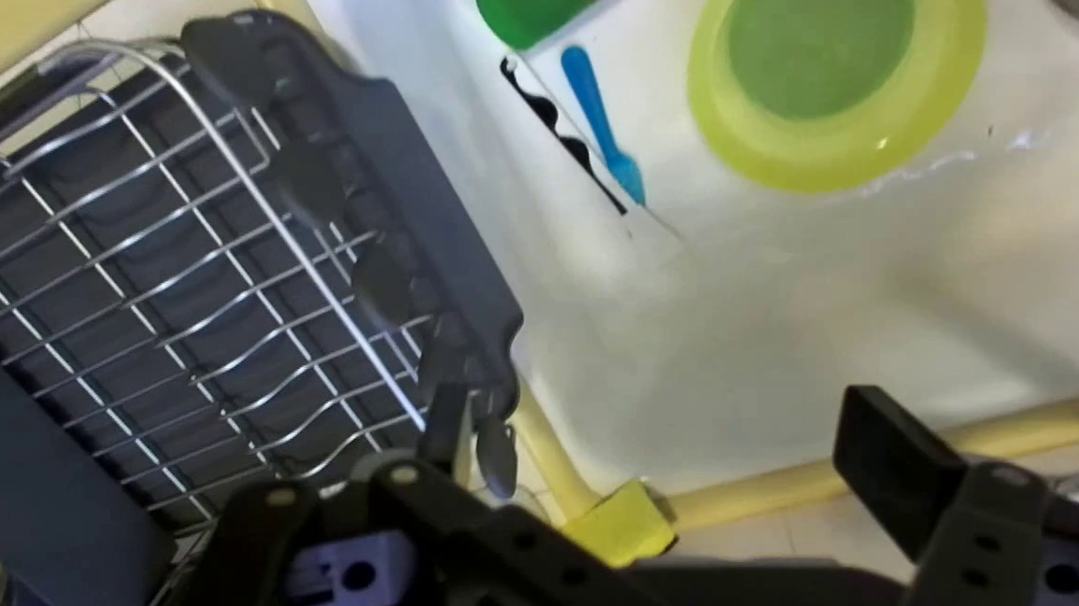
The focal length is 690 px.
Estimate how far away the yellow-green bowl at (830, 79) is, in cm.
46.0
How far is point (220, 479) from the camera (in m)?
0.536
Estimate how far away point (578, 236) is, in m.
0.608
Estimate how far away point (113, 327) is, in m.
0.468
